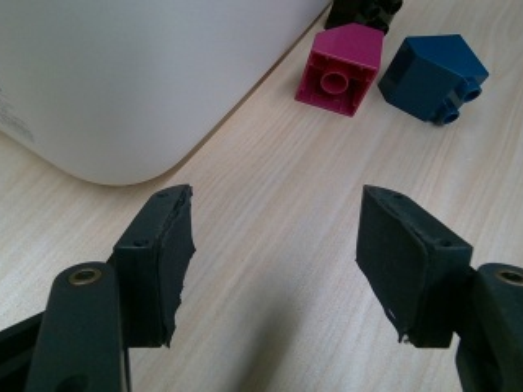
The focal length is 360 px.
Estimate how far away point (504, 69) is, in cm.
22.0
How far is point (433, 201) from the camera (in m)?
0.164
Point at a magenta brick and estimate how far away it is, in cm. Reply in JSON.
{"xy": [342, 69], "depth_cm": 16.4}
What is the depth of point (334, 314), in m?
0.133
